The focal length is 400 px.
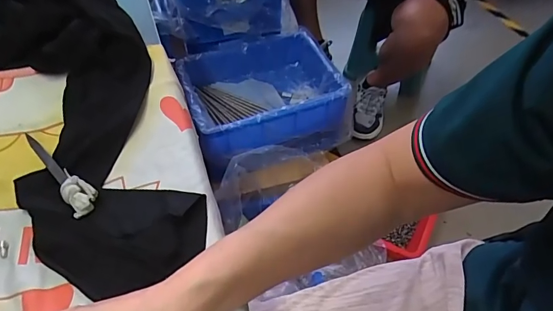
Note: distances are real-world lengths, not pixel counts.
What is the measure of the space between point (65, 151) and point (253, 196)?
29.64 inches

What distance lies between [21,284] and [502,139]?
0.329m

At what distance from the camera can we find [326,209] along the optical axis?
29.3 centimetres

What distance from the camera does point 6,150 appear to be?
0.353m

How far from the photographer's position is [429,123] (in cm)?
29.3

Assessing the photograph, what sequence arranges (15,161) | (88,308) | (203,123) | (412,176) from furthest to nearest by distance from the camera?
(203,123) > (15,161) > (412,176) > (88,308)

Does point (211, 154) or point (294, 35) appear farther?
point (294, 35)

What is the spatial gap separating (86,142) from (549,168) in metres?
0.345

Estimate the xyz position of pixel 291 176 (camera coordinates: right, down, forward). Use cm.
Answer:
(4.1, 5.9, 112.3)

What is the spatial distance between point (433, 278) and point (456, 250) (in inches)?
1.62

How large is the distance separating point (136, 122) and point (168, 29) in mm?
819

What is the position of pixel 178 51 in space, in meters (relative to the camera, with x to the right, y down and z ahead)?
(-0.298, -0.316, 1.212)

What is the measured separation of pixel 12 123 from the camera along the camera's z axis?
15.09 inches

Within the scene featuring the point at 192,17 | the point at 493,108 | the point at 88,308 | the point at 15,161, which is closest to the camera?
the point at 88,308

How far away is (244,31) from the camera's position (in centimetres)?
116.4

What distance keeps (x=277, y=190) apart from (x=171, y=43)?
528 mm

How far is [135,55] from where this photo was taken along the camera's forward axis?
1.380ft

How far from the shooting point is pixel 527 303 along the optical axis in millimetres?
374

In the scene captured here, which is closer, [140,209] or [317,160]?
[140,209]

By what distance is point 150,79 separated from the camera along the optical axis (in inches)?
16.38

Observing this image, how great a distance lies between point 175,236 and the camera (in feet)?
0.976

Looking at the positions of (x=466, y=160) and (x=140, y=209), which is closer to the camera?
(x=466, y=160)

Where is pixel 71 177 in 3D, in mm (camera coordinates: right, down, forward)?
(-166, 18, 322)
